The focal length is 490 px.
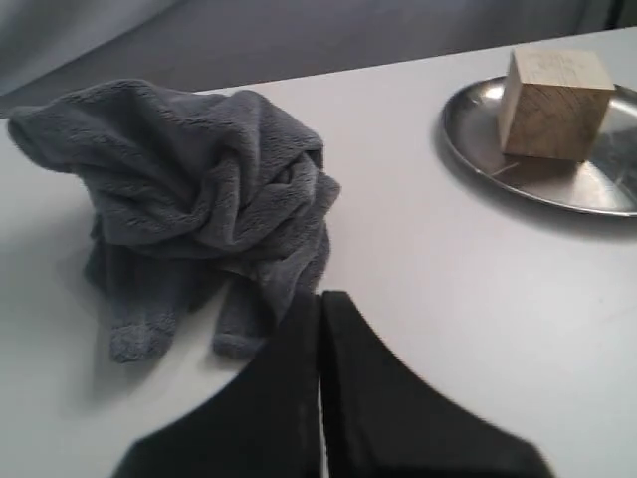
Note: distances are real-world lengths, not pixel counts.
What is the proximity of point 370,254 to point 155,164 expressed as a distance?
0.18 m

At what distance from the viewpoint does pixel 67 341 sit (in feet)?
1.16

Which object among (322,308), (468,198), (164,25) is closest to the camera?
(322,308)

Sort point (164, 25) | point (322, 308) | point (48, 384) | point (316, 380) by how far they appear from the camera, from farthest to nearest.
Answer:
point (164, 25), point (48, 384), point (322, 308), point (316, 380)

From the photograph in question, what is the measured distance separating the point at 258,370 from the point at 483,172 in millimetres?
425

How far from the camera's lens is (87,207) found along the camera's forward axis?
0.47 metres

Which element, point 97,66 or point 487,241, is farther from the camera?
point 97,66

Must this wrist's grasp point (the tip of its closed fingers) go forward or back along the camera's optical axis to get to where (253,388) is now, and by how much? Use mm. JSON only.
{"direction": "back", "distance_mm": 47}

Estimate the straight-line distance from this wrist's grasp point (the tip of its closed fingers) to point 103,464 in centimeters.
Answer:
23.9

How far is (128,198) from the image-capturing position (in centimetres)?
33.7

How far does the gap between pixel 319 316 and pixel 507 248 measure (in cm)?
34.6

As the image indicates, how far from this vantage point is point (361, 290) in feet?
1.24

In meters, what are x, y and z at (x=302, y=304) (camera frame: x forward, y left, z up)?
(0.107, 0.003, -0.019)

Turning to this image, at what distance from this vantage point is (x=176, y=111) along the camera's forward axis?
335 millimetres

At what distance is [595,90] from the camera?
0.44m

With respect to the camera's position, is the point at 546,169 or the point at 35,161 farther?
the point at 546,169

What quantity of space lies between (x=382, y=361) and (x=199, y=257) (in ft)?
0.96

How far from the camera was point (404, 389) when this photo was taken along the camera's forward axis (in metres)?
0.07

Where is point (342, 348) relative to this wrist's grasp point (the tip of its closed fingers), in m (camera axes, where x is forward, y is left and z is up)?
(-0.032, -0.003, 0.008)

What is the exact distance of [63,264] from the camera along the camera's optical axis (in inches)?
16.16

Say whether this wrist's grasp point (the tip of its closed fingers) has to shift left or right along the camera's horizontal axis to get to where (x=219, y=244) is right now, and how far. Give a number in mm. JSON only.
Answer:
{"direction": "left", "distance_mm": 69}

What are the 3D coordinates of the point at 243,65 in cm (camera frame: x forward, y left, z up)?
(111.9, 16.7, 34.5)

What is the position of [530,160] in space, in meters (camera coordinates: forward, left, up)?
(0.496, -0.214, 0.056)

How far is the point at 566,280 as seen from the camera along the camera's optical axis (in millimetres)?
382

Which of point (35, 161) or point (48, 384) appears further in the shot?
point (35, 161)

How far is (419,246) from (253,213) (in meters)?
0.15

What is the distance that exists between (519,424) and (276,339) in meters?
0.27
